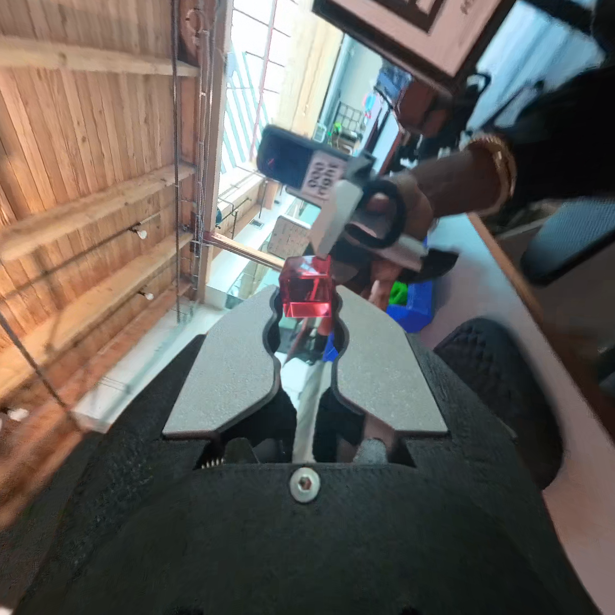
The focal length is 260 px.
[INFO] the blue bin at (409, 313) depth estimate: 1.3 feet.
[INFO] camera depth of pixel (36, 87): 6.7 feet.
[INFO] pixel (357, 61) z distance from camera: 15.3 feet.
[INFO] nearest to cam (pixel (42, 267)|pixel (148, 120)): Pixel (42, 267).
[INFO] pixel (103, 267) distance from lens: 11.5 feet.
